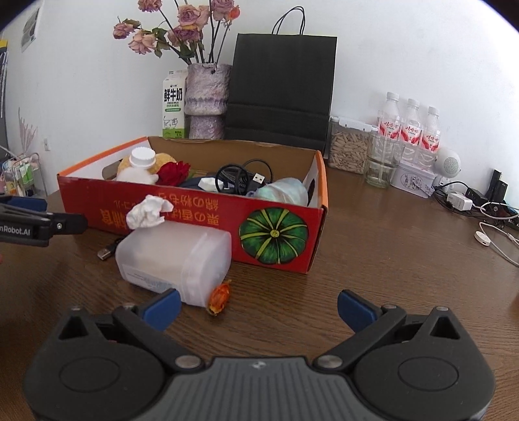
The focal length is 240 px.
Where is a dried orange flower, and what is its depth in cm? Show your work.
Location: (219, 296)
Opposite edges: (212, 315), (224, 282)
Size in pixels = sqrt((224 - 212)^2 + (315 - 282)^2) = 35 px
True size ≈ 2.7 cm
Distance from the camera = focal length * true size / size in pixels = 240 * 2.7 / 35 = 18.5 cm
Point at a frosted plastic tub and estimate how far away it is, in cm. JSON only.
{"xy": [175, 256], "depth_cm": 16.7}
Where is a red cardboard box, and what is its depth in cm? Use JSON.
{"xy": [201, 214], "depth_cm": 20.8}
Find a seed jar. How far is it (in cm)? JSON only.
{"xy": [349, 151], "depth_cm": 52.0}
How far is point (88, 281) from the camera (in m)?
0.186
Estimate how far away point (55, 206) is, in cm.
30.4
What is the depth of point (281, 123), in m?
0.533
